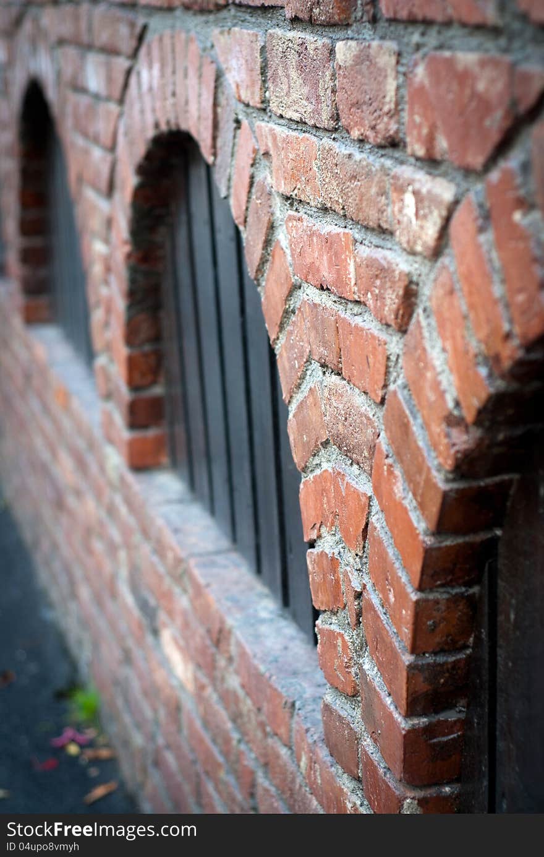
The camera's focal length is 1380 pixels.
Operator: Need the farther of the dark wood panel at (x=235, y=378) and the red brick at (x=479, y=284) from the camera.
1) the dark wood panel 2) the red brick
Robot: 1
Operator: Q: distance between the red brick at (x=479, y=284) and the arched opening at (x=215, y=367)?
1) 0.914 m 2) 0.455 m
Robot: 1
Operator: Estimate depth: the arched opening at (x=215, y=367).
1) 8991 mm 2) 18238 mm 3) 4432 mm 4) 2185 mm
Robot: 4
